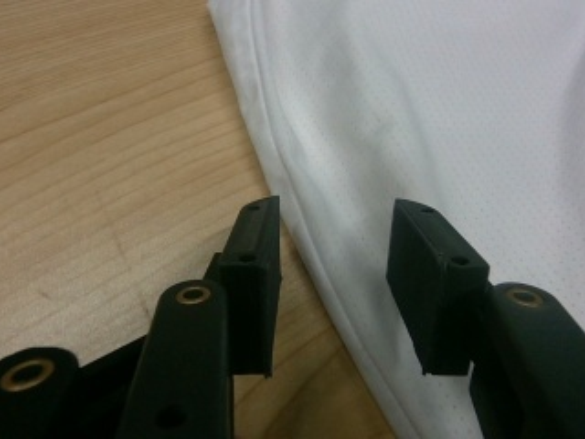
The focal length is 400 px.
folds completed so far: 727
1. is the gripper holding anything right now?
no, the jaws are open
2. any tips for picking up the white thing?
pinch it gently by the hemmed edge
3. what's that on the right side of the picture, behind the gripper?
white cloth with tiny dots
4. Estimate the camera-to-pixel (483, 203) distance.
approximately 12.6 cm
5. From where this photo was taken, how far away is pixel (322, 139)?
approximately 13.3 cm
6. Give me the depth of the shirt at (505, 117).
approximately 14.5 cm
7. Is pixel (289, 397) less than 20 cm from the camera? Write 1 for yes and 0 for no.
1
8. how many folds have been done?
727 folds
